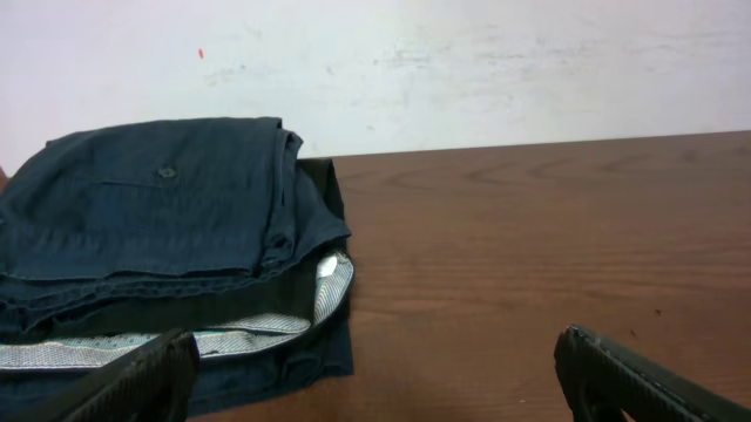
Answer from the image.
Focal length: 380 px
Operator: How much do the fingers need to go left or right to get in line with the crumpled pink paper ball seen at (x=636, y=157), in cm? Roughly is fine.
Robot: not visible
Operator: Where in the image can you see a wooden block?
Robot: not in the image
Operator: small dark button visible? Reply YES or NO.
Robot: YES
